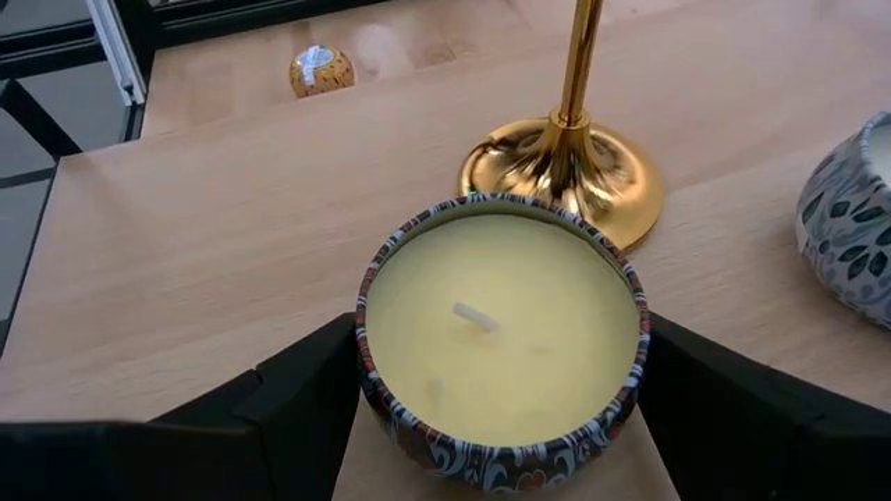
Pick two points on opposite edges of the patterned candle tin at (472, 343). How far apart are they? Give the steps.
Actual size ≈ 5.6 cm
Endpoints: (358, 343), (648, 343)
Size in pixels = 648 - 358 = 290 px
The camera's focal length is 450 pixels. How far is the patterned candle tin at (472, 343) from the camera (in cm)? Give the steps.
Depth = focal length * actual size / size in pixels = 450 * 5.6 / 290 = 8.7 cm
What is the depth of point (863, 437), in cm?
5.2
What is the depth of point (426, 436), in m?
0.078
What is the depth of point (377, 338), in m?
0.092
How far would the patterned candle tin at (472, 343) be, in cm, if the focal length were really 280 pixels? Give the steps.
Depth = focal length * actual size / size in pixels = 280 * 5.6 / 290 = 5.4 cm
